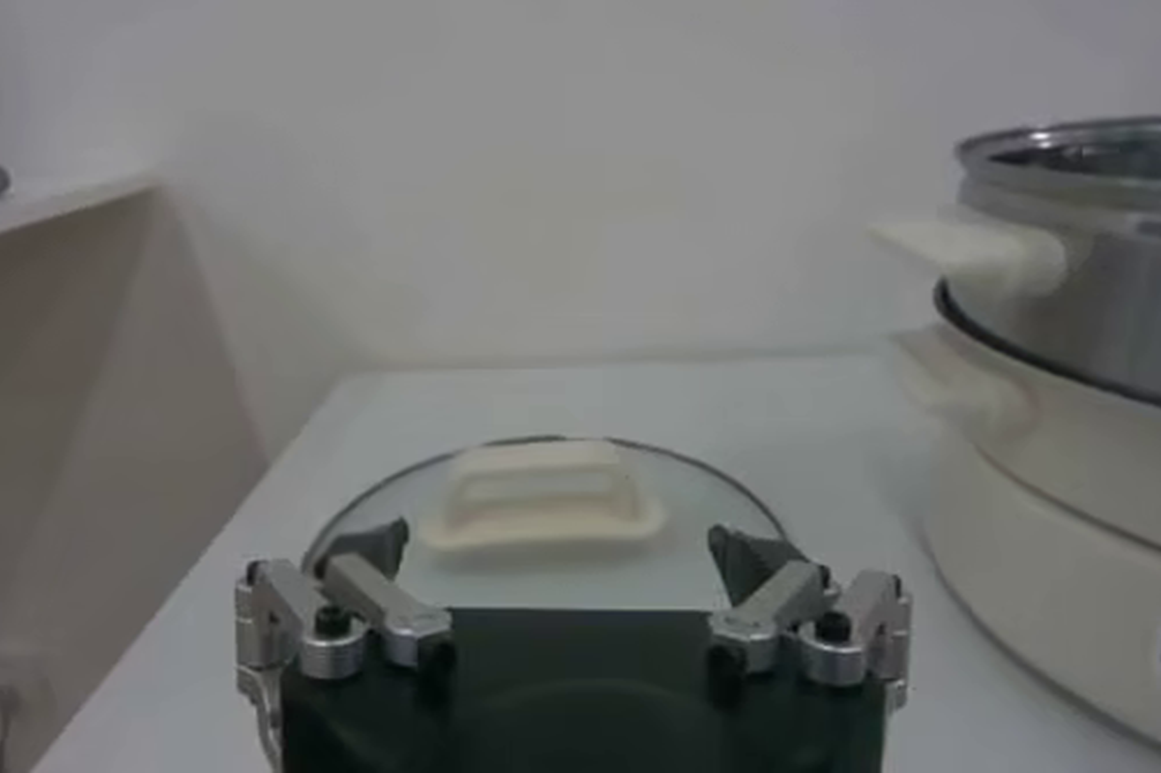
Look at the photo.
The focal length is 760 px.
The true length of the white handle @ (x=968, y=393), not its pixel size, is 7.3 cm.
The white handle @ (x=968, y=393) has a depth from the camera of 31.3 cm.
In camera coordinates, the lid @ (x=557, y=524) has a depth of 41.7 cm.
